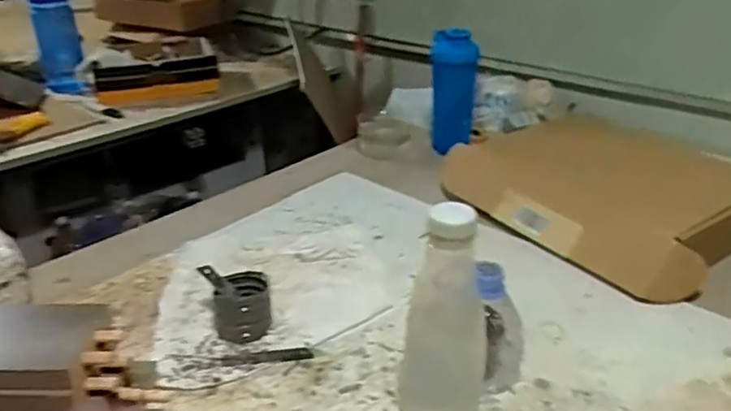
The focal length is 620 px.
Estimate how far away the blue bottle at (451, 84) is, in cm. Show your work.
Opposite edges: (444, 29), (444, 154)
Actual size across the view ≈ 22.3 cm
Size in pixels = 154 - 29 = 125 px
Distance = focal length * actual size / size in pixels = 620 * 22.3 / 125 = 110.6 cm
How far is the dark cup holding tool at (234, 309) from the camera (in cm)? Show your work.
Opposite edges: (238, 272), (238, 343)
Actual size across the view ≈ 8.2 cm
Size in pixels = 343 - 272 = 71 px
Distance = focal length * actual size / size in pixels = 620 * 8.2 / 71 = 71.6 cm
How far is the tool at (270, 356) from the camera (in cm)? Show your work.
Opposite edges: (219, 361), (313, 351)
Actual size across the view ≈ 10.3 cm
Size in pixels = sqrt((313 - 219)^2 + (361 - 351)^2) = 95 px
Distance = focal length * actual size / size in pixels = 620 * 10.3 / 95 = 67.2 cm
